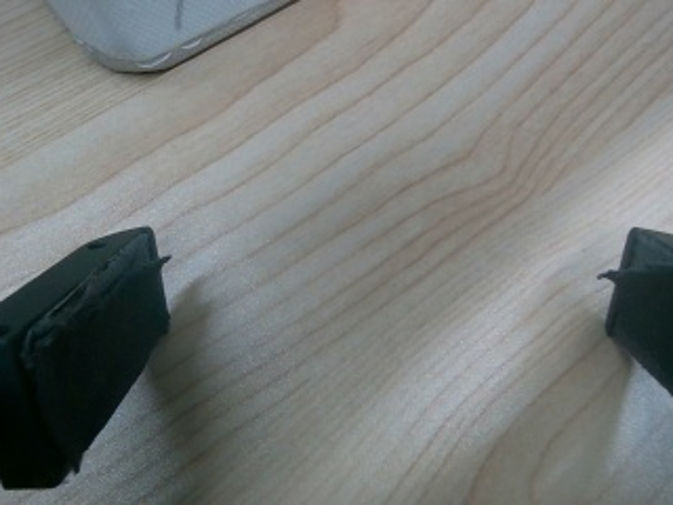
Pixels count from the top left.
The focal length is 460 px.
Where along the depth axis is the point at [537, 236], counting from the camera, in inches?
~4.2 inches.
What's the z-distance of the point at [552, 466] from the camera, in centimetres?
~8.8 centimetres.
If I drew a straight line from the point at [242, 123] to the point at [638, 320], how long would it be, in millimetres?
~98 millimetres.
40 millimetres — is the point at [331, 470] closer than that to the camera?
No.
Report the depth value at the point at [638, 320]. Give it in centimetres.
~7.7 centimetres.
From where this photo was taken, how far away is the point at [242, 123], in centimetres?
~11.8 centimetres.
